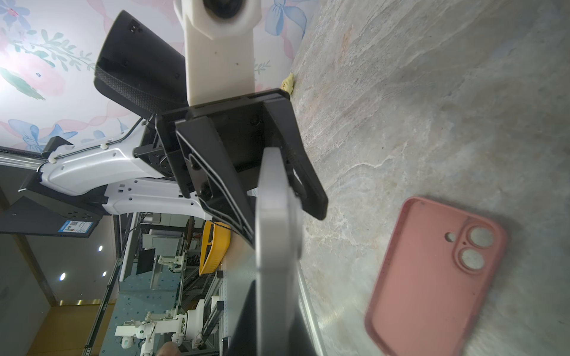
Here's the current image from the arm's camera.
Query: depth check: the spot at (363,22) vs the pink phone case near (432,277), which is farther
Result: spot at (363,22)
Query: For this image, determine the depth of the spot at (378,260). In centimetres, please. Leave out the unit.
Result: 22.8
